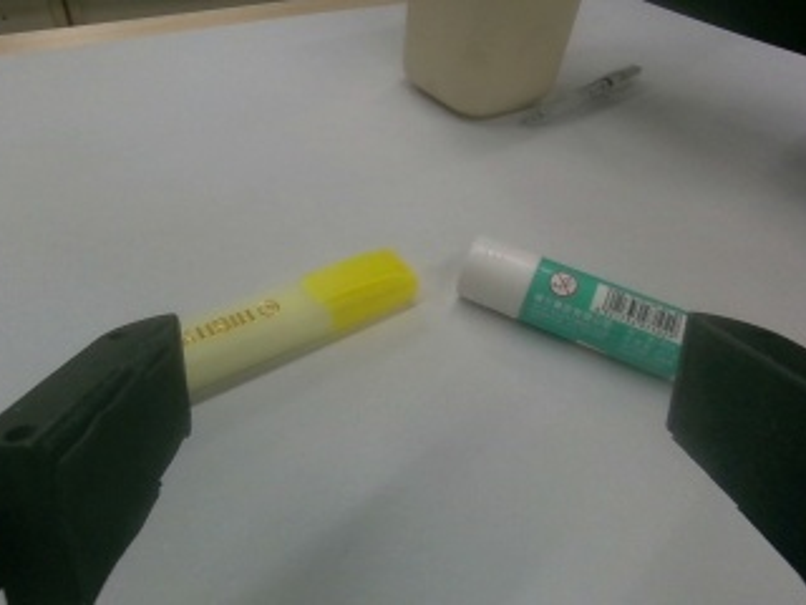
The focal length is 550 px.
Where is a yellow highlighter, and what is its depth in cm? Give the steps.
Location: (243, 336)
Opposite edges: (282, 288), (309, 348)
Size in pixels = sqrt((309 - 282)^2 + (348 - 288)^2) = 66 px
True size: about 2.3 cm
Distance from the camera = focal length * true size / size in pixels = 550 * 2.3 / 66 = 19.2 cm
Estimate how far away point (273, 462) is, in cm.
16.2
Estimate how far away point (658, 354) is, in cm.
18.6
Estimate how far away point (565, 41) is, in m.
0.330
